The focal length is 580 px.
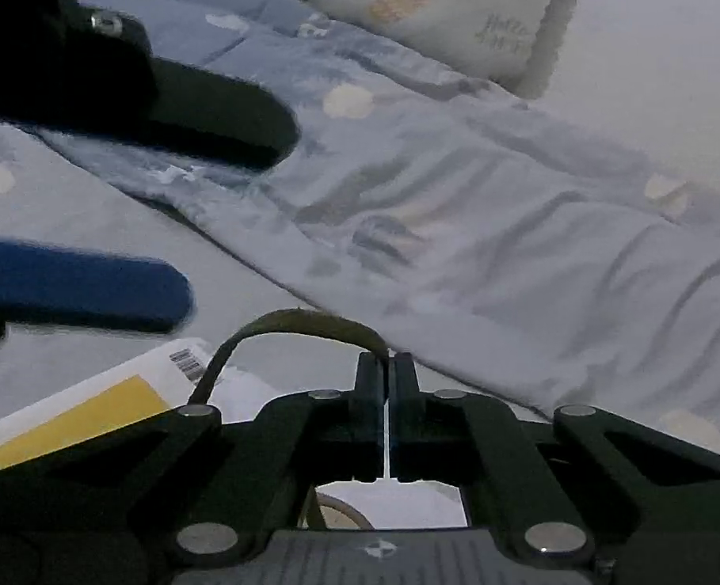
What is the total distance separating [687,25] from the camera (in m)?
1.07

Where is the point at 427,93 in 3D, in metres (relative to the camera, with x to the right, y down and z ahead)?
(0.123, -0.363, 1.049)

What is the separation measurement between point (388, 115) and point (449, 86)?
285 millimetres

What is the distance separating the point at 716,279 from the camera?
768 mm

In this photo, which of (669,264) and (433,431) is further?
(669,264)

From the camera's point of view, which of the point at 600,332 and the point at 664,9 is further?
the point at 664,9

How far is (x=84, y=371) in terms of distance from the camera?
0.35 metres

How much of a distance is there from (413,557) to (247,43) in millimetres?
1068

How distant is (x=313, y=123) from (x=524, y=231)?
0.33 m

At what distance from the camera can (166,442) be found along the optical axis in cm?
7.9

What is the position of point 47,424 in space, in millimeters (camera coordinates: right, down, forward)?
(-161, 72, 275)

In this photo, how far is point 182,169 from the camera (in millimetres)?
697

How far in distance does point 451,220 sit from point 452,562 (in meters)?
0.74

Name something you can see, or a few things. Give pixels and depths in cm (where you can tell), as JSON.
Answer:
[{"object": "rumpled blue-grey duvet", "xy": [498, 205], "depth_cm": 80.2}, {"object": "tan shoe", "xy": [340, 509]}, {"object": "olive-brown shoelace", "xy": [292, 323]}]

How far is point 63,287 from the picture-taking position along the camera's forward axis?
0.349 ft

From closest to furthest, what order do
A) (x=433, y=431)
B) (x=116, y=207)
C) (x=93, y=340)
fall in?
(x=433, y=431), (x=93, y=340), (x=116, y=207)

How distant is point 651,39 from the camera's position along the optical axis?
1.10m

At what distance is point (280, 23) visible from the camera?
3.925ft
